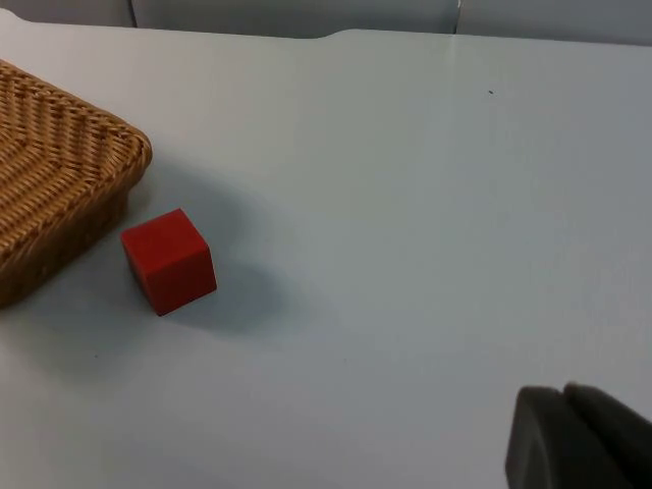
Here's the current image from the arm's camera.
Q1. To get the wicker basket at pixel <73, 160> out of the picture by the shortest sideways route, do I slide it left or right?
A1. left

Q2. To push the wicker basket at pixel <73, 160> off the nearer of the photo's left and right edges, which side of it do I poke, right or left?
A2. right

